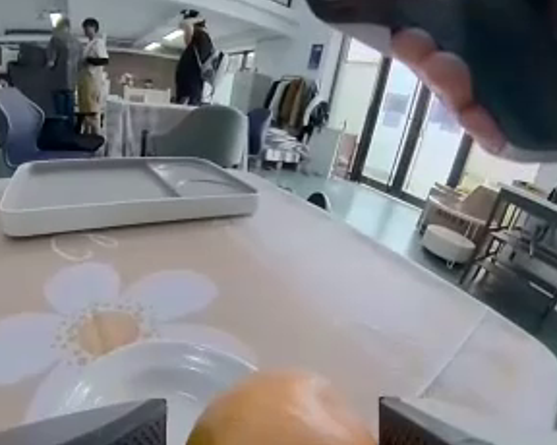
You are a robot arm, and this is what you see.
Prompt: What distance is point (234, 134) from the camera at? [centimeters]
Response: 126.0 cm.

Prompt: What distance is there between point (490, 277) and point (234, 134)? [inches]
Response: 94.2 in.

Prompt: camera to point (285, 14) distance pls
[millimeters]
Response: 4757 mm.

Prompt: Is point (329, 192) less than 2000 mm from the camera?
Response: No.

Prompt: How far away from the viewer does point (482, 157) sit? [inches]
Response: 127.6 in.

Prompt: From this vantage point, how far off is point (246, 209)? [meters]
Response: 0.377 m.

